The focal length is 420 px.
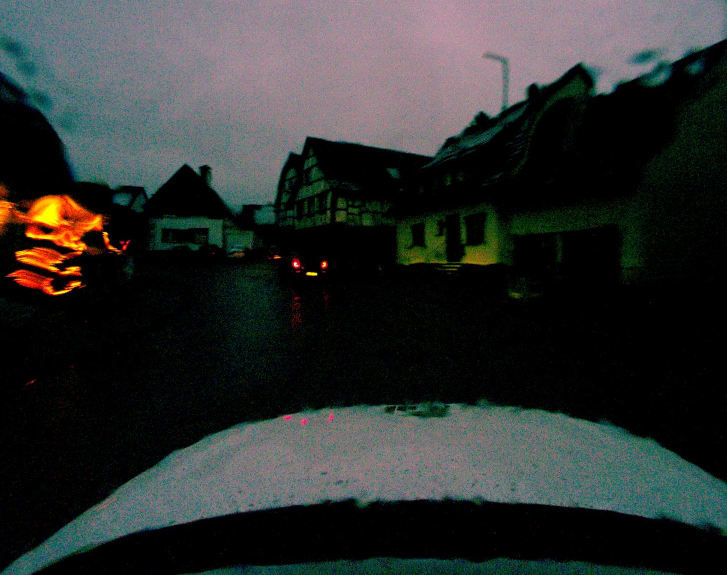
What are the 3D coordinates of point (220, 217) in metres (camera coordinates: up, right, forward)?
(7.38, -14.82, 45.24)

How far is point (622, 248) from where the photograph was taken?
1099cm

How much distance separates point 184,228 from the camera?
44.7 m

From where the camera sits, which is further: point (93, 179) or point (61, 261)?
point (93, 179)

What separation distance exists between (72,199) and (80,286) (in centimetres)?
539

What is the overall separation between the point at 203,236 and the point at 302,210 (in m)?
18.4

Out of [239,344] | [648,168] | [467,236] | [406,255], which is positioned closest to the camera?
[239,344]

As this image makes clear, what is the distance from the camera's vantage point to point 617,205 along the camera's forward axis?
11.0m

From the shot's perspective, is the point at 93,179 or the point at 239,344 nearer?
the point at 239,344

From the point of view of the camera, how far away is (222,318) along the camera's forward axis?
35.9 ft

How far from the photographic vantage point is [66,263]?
11637mm

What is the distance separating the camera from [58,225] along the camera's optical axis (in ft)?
45.9

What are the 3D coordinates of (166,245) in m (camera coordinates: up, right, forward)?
(4.39, -19.63, 44.61)

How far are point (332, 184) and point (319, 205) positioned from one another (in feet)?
7.56

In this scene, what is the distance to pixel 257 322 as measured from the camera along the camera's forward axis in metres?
9.68

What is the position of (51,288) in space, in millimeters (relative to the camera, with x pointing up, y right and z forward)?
(37, -7661, 11367)

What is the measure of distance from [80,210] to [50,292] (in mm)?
4181

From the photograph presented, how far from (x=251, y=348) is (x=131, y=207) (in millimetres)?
10515

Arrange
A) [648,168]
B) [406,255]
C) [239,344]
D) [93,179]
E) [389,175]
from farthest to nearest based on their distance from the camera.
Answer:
[389,175], [406,255], [93,179], [648,168], [239,344]

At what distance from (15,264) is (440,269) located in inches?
605

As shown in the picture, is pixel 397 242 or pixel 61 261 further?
pixel 397 242

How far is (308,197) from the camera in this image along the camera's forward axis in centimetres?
2961

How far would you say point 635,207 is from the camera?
10.5 meters
